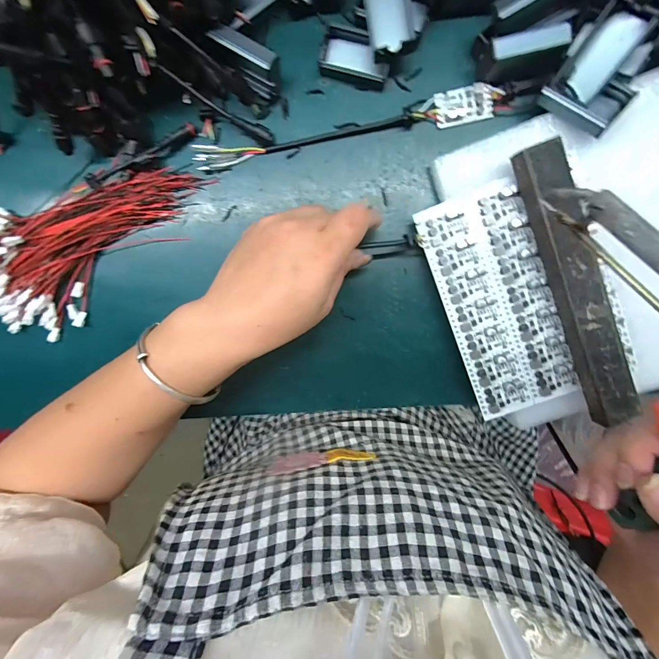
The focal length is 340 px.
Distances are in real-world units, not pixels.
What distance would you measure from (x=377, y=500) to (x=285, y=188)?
23.7cm

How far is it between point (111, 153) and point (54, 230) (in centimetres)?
8.0

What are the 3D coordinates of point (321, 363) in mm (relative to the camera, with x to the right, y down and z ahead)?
(-7, 29, 296)

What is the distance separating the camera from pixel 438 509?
0.19m

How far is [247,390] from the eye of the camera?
0.29 m

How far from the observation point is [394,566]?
0.17 meters

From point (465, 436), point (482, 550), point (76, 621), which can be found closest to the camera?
point (76, 621)

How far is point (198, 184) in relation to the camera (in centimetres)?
28.4

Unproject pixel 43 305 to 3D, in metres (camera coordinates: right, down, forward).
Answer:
(-0.250, -0.021, 0.298)

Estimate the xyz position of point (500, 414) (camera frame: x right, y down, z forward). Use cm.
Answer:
(13.9, 6.9, 27.9)

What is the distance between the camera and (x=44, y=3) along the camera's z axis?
207 millimetres

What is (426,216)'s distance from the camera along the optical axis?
0.854ft

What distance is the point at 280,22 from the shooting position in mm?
257

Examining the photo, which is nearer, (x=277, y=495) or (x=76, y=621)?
(x=76, y=621)

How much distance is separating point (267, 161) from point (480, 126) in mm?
166

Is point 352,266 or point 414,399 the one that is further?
point 414,399

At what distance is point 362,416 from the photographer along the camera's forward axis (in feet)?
1.15

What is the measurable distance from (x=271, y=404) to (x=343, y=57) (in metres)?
0.28

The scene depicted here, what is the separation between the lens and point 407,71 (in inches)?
10.24

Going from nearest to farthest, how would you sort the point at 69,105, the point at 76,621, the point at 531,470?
the point at 76,621 < the point at 69,105 < the point at 531,470

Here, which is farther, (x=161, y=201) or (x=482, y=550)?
(x=161, y=201)

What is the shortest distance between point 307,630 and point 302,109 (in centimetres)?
32.7

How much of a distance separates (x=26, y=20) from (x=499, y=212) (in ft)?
1.06
